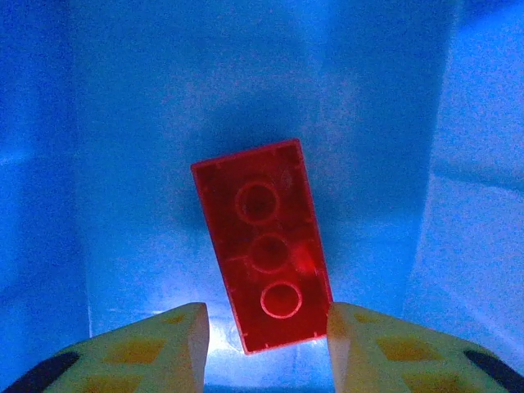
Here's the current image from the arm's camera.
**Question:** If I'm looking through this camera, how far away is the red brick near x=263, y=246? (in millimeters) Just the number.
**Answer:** 99

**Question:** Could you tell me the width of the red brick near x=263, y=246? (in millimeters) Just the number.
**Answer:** 33

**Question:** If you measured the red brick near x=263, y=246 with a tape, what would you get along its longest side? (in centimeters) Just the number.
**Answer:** 6.4

